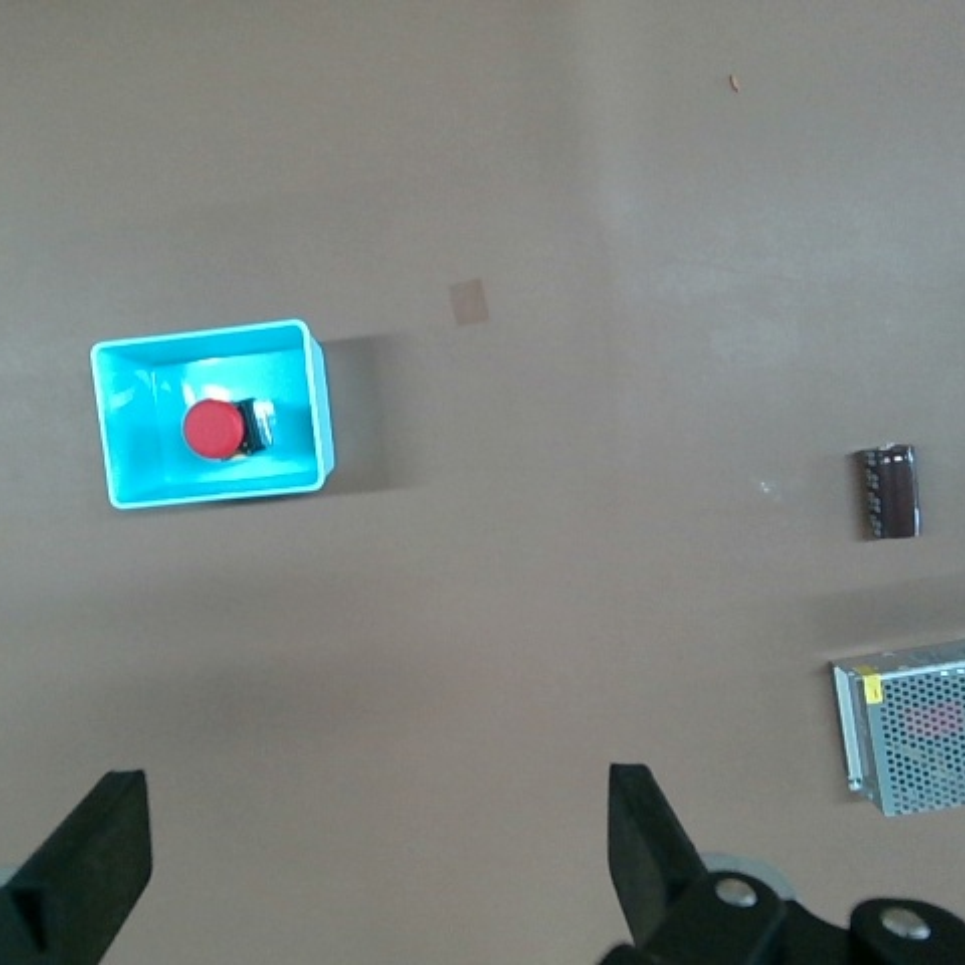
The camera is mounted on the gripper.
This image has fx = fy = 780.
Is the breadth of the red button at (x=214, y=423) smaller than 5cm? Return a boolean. True
